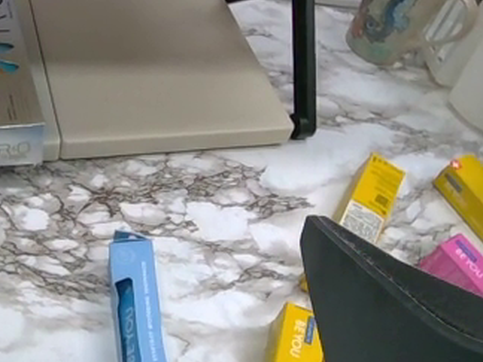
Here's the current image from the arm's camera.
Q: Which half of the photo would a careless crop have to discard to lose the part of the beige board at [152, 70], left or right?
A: Left.
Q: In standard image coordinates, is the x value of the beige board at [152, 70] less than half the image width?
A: Yes.
